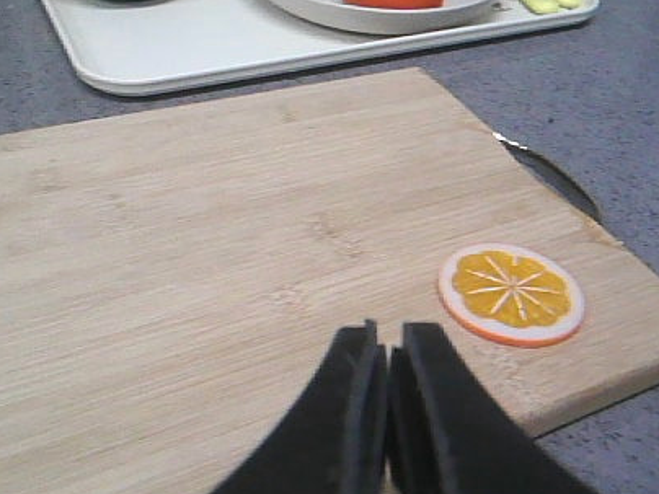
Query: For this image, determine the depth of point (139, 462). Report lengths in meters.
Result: Around 0.257 metres.
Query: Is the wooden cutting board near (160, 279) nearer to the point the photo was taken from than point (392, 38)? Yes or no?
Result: Yes
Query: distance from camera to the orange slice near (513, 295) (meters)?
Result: 0.313 metres, roughly.
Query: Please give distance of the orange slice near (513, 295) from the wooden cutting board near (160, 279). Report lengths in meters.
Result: Close to 0.138 metres.
